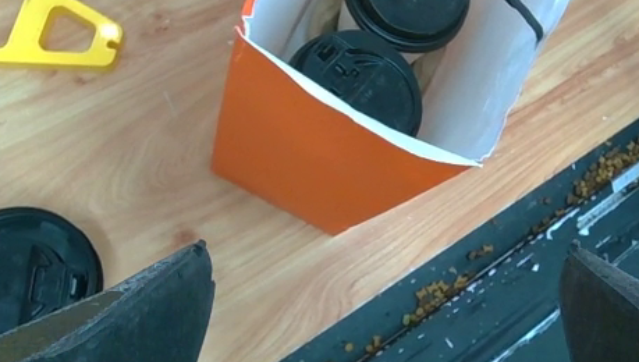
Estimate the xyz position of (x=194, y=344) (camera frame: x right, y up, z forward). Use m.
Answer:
(-0.028, -0.037, 0.139)

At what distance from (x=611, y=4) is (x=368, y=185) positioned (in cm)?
43.9

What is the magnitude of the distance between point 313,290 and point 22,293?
0.196 meters

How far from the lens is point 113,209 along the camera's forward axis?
1.501 feet

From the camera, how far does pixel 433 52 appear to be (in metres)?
0.434

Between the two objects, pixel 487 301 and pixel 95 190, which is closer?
pixel 95 190

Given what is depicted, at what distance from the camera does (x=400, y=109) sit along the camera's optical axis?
0.369 metres

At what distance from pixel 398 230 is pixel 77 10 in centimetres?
29.7

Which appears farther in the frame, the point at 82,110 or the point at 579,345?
the point at 82,110

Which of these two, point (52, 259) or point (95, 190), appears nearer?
point (52, 259)

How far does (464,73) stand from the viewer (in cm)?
35.4

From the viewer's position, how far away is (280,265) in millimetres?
472

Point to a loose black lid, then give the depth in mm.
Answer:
[13, 274], 394 mm

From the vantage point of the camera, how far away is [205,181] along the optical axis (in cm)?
47.4

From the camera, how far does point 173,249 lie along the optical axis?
460 millimetres

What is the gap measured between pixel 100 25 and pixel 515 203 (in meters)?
0.374

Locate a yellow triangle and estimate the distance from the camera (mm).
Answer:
[13,20], 471 mm

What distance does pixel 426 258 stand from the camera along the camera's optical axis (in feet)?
1.622

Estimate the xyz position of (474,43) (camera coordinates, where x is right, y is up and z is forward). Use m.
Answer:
(0.097, 0.086, 0.368)
